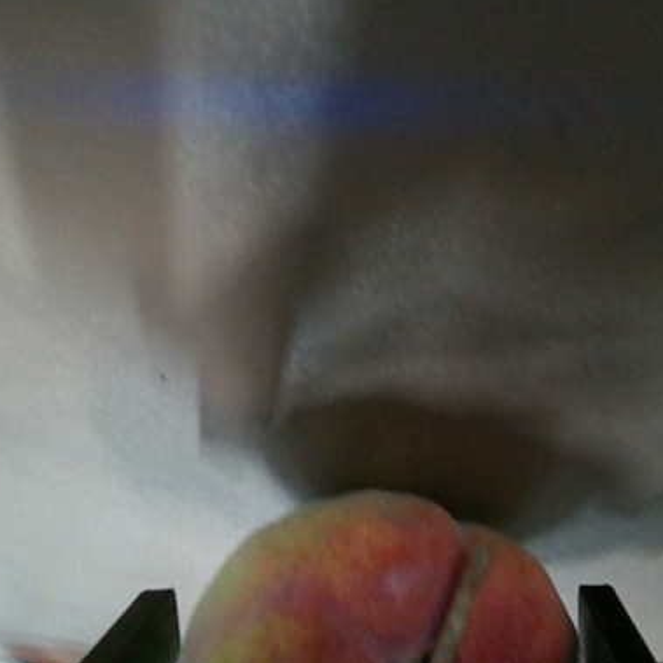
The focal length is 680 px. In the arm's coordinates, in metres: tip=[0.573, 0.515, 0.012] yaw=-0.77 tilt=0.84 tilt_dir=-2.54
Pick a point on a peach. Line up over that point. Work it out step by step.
Peach: pixel (375, 634)
Where the gripper would land: (391, 547)
Gap right in the image ≈ 0.006 m, after correcting for the viewing angle (in raw pixels, the point is left of the landing spot)
Gap up in the image ≈ 0.041 m, after correcting for the viewing angle (in raw pixels, the point is below the landing spot)
Image right, in the arm's axes = (cos(yaw), sin(yaw)) = (cos(-0.77), sin(-0.77)) = (0.718, -0.696)
Image up, in the arm's axes = (-sin(yaw), cos(yaw)) = (0.696, 0.718)
Move = gap right · image right + gap up · image up = 0.006 · (0.718, -0.696) + 0.041 · (0.696, 0.718) = (0.033, 0.025) m
Goal = tip + move = (0.573, 0.515) + (0.033, 0.025) = (0.606, 0.540) m
Distance to move = √(0.033² + 0.025²) = 0.041 m
Lined up before the move (within 0.02 m)? 0.041 ≥ 0.02, so no
